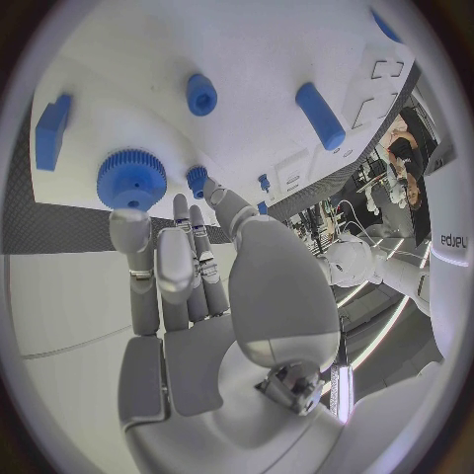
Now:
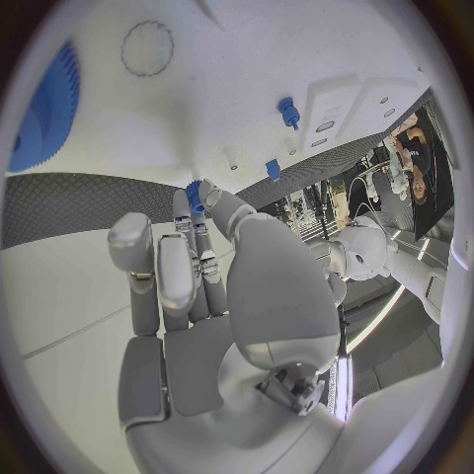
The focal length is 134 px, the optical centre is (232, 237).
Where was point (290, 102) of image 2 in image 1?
[264, 177]
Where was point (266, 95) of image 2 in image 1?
[248, 178]
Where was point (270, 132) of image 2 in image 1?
[254, 191]
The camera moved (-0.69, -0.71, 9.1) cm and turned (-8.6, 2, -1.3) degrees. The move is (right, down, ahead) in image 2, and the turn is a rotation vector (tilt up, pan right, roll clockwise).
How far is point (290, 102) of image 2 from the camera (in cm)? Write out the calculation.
In image 1: (264, 177)
Lens distortion: too large to triangulate
Estimated depth ≈ 8.0 cm
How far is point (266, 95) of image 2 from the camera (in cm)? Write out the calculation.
In image 1: (248, 178)
Lens distortion: too large to triangulate
Estimated depth ≈ 7.4 cm
